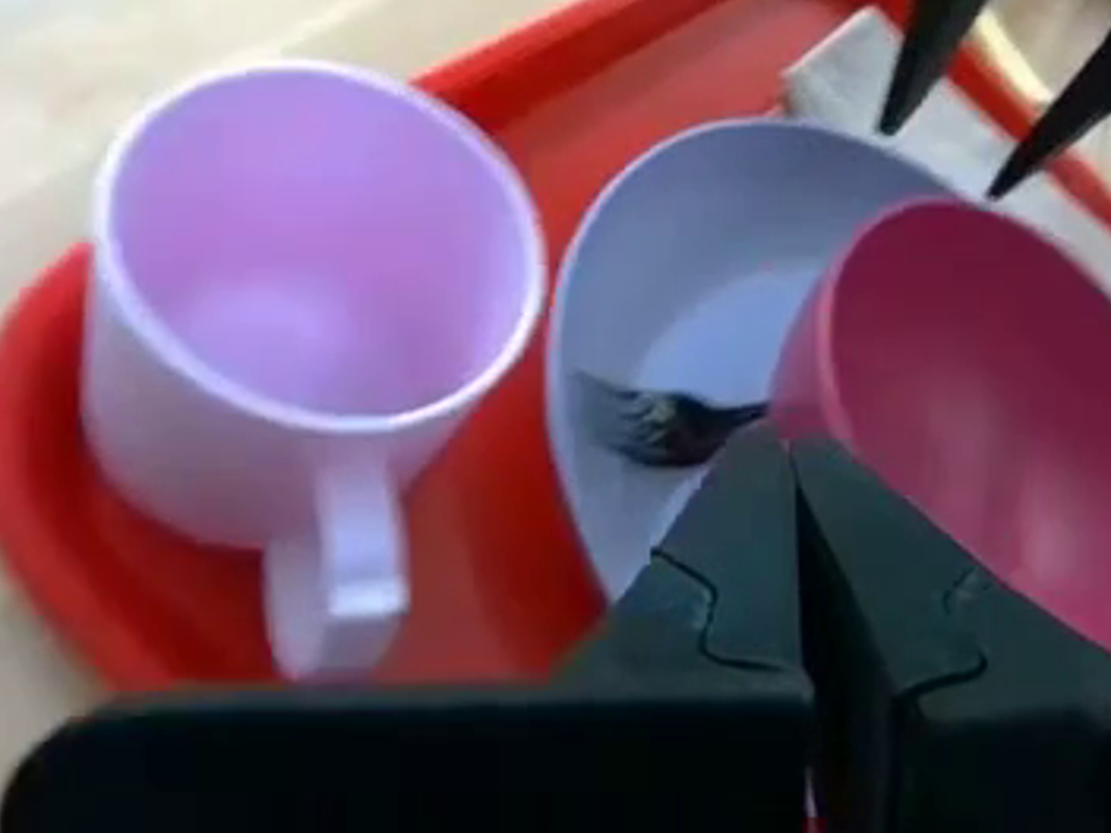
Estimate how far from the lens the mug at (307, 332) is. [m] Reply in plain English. Measured from the camera, the mug at (307, 332) is 0.274 metres away.
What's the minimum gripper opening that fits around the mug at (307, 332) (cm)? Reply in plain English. The mug at (307, 332) is approximately 6.9 centimetres in width.
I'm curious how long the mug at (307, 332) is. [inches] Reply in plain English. At full length, the mug at (307, 332) measures close to 4.4 inches.
